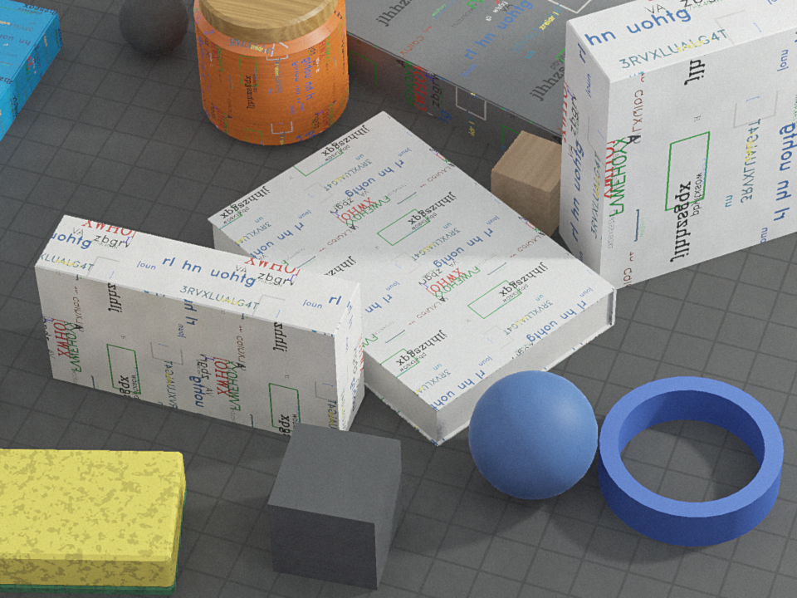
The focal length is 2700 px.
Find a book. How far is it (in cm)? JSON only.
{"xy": [423, 270], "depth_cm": 148.0}
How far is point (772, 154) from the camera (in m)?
1.48
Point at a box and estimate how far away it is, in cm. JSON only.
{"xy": [201, 328], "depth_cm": 139.8}
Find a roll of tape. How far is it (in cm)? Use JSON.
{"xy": [686, 515], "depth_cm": 136.7}
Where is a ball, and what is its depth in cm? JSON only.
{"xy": [533, 434], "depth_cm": 136.0}
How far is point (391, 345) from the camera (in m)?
1.44
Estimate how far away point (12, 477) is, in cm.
138.3
